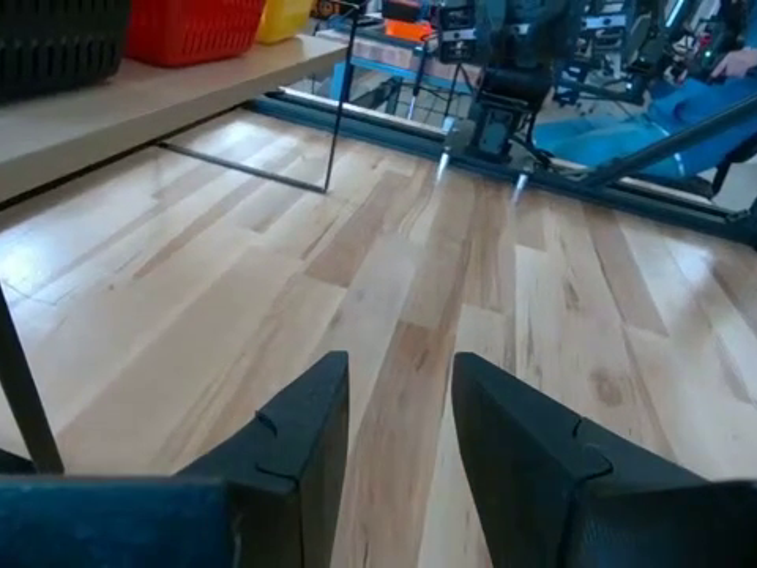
> Tell me which way, left or right, the TCP should go for the black basket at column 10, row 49.
left
> Report the depth value at the black basket. [millimeters] Digits only.
175
> Determine, in the wrist camera frame, whether the TCP must shift up or down to point straight at the black basket.
up
